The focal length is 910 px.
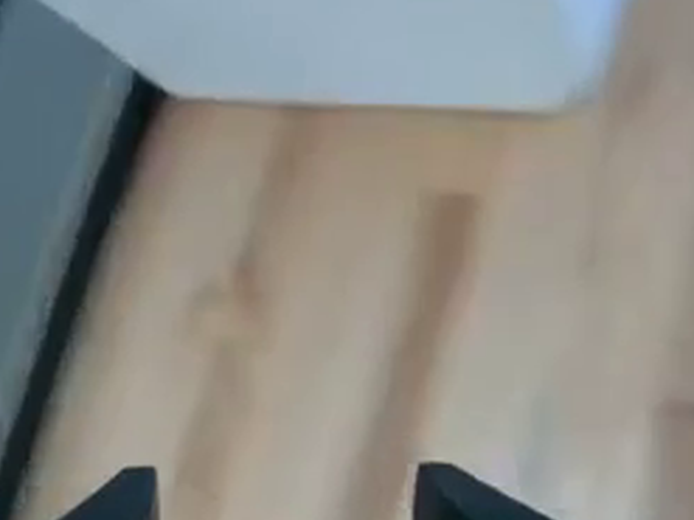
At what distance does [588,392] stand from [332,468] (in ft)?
0.40

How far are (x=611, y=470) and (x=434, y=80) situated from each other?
19.8 centimetres

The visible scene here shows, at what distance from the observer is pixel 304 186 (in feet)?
1.66

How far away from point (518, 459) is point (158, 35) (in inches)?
10.84

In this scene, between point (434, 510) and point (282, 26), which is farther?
point (282, 26)

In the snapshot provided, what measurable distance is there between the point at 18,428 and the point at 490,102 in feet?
1.03

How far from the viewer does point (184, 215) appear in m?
0.53

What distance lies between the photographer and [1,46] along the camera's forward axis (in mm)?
2091

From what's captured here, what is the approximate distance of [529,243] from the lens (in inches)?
17.53

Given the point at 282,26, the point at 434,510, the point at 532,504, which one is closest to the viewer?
the point at 434,510

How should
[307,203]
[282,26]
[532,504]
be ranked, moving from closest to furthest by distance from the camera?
1. [532,504]
2. [282,26]
3. [307,203]

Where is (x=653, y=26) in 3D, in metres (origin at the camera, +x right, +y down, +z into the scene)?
(0.141, -0.108, 0.463)

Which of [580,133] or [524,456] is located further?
[580,133]

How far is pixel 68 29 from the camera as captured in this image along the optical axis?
2.00 meters

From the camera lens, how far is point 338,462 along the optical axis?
439mm

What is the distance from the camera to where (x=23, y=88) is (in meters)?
2.00

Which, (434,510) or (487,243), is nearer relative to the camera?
(434,510)

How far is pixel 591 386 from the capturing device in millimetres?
409

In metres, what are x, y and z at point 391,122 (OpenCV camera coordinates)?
(0.022, -0.072, 0.501)

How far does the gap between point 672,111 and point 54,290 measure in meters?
0.34

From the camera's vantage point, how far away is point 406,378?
0.44 meters

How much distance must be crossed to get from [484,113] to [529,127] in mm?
25

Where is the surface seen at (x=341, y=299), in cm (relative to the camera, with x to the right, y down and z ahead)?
(-0.4, 2.1, 47.3)
